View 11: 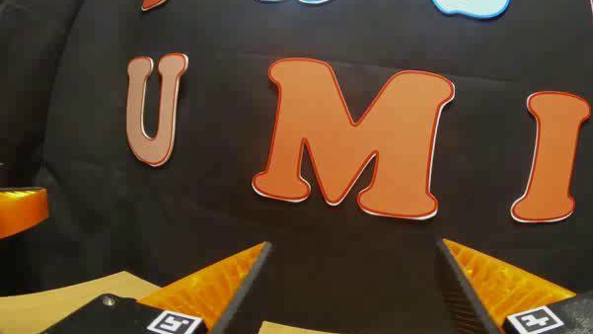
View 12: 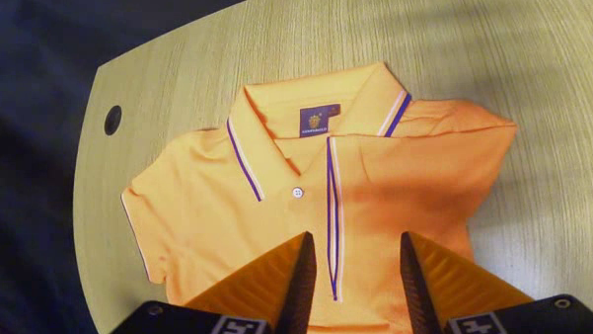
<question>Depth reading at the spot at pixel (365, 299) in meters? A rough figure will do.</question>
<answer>The camera is 0.21 m from the spot at pixel (365, 299).</answer>
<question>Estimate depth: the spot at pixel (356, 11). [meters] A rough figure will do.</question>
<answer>Maybe 0.27 m.</answer>
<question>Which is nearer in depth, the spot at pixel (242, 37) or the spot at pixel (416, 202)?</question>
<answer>The spot at pixel (416, 202) is closer.</answer>
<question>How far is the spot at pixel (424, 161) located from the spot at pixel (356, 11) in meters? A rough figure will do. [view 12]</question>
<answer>I get 0.18 m.</answer>
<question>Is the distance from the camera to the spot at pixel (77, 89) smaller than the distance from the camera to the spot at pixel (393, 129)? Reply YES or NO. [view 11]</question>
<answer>NO</answer>
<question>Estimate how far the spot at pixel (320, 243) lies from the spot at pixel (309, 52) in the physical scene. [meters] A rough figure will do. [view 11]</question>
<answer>I get 0.41 m.</answer>
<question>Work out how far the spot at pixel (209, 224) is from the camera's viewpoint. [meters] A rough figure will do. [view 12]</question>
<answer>Around 0.30 m.</answer>
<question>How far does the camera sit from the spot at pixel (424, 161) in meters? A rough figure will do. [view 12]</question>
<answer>0.22 m, roughly.</answer>
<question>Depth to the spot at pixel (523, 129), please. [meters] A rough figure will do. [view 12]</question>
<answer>Depth: 0.18 m.</answer>
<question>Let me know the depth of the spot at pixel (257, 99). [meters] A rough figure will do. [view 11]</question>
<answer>Its depth is about 0.60 m.</answer>
